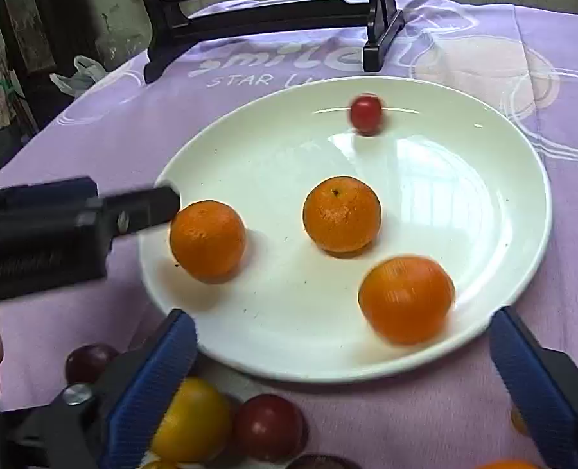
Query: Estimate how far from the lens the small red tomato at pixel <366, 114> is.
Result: 28.3 centimetres
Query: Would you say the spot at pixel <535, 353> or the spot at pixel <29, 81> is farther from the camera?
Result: the spot at pixel <29, 81>
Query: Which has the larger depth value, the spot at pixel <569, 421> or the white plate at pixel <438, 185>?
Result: the white plate at pixel <438, 185>
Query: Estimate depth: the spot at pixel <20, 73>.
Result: 150.0 centimetres
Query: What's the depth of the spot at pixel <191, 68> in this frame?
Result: 50.9 centimetres
